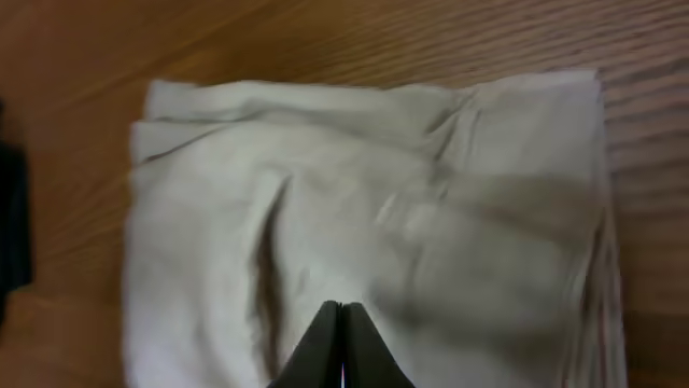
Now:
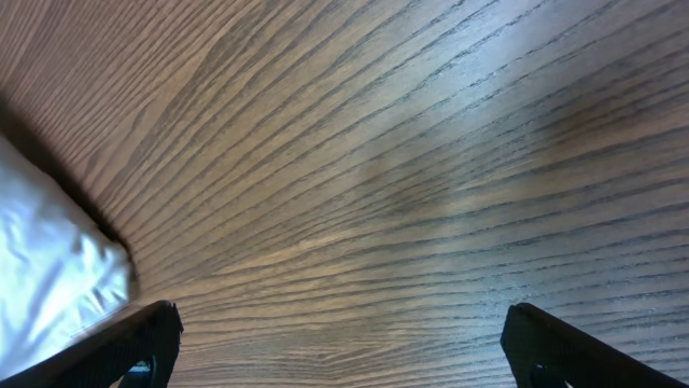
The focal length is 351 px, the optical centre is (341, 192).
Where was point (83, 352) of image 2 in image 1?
on the gripper
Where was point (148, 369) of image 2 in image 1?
on the gripper
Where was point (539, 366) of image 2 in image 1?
on the gripper
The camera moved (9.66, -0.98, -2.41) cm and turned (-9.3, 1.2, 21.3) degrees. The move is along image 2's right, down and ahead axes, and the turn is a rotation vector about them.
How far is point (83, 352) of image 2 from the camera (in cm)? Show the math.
Match in image 1: it moves with the camera, so can't triangulate
Depth: about 6.3 cm
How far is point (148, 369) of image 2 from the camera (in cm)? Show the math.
Match in image 1: it moves with the camera, so can't triangulate
Depth: about 8.1 cm
